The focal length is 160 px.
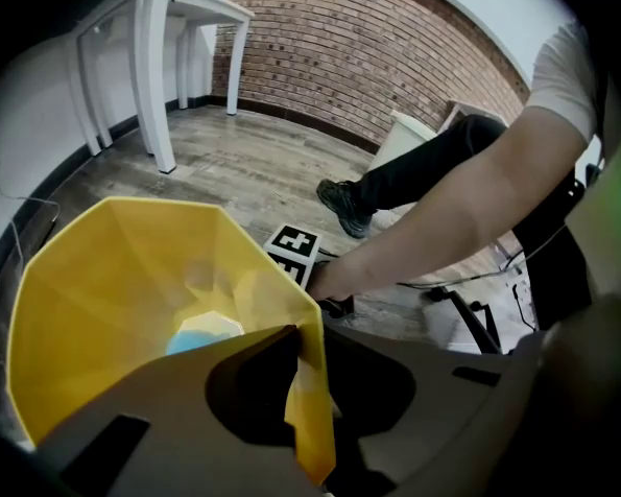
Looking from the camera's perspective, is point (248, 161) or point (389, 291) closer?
point (389, 291)

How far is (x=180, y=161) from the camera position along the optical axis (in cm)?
50.8

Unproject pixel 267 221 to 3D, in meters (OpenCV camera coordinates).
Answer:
(-0.133, -0.083, 0.476)

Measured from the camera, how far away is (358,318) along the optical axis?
0.396 m

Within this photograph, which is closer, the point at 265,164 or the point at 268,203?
the point at 268,203

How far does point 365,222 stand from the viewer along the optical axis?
1.841 feet

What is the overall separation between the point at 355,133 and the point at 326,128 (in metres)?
0.243

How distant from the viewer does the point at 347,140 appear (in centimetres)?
117.2

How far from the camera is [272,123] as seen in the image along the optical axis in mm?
985

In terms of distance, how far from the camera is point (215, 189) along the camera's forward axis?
1.584 feet

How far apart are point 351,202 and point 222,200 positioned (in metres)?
0.440

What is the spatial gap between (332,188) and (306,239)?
0.436 metres

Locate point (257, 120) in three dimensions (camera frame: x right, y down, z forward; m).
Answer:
(-0.389, -0.962, 0.956)

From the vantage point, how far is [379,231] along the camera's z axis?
2.146 feet

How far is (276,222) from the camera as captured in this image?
0.484 m

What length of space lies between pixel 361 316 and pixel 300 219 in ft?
1.167

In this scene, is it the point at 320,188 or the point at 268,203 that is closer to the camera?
the point at 268,203

